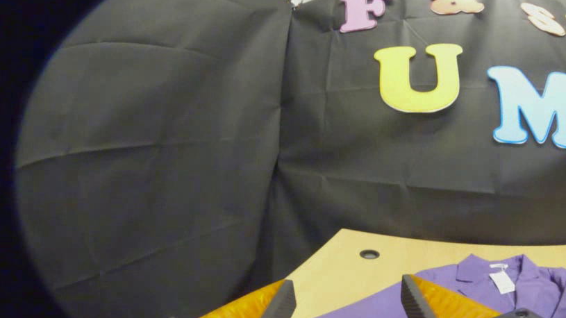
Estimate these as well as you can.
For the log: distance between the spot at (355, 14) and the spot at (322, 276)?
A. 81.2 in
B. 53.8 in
B. 53.8 in
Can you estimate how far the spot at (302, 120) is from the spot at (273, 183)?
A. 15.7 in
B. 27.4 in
A. 15.7 in
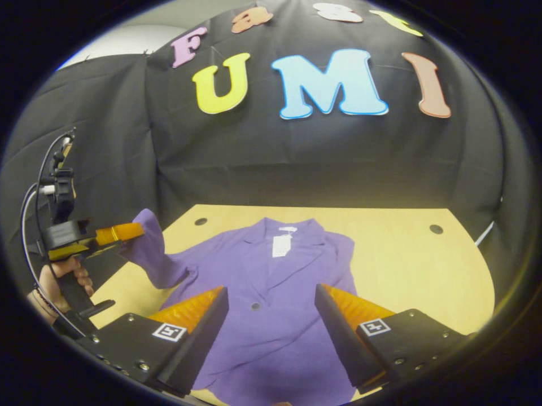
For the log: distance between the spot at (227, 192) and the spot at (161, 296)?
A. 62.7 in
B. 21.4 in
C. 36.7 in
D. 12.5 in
B. 21.4 in
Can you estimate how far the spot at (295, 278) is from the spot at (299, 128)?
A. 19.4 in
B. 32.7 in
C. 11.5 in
A. 19.4 in
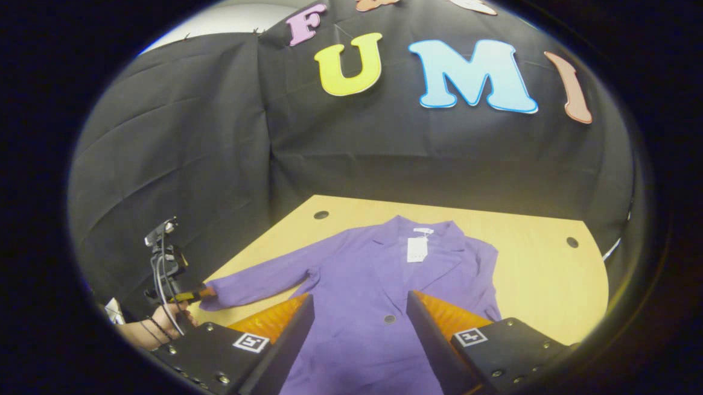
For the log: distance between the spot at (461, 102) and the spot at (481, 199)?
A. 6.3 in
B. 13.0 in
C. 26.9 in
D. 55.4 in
B. 13.0 in
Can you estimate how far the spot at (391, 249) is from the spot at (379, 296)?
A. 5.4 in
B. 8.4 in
A. 5.4 in
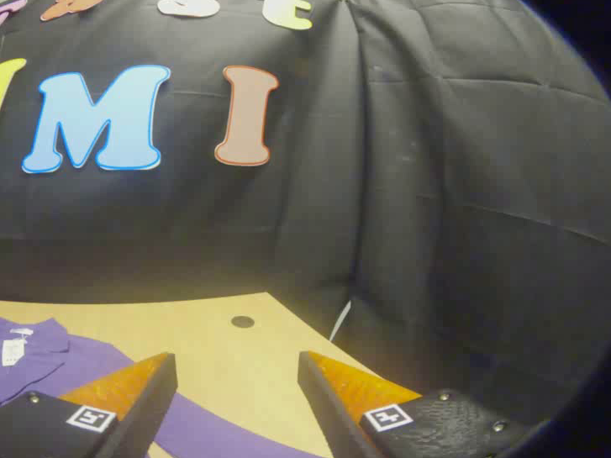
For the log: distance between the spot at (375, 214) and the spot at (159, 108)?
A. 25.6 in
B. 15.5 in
A. 25.6 in
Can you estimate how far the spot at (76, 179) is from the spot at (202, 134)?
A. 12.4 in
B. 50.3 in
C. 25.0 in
A. 12.4 in
